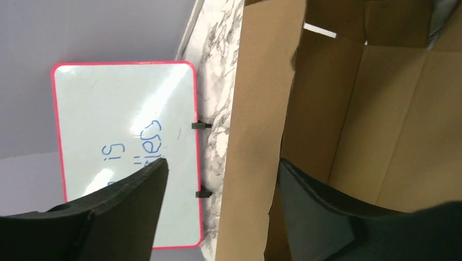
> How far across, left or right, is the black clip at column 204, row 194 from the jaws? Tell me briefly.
Looks like 5.4 cm left.
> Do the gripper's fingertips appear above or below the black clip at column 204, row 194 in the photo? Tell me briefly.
The gripper's fingertips appear above the black clip at column 204, row 194 in the photo.
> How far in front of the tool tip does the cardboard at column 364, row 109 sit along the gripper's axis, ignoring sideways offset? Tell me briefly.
It's 11.7 cm.
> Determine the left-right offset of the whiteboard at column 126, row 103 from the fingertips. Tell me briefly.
Best guess: 21.8 cm left.
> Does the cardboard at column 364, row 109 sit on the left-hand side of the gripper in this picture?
nope
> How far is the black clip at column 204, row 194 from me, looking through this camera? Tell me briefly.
51.2 cm or so.
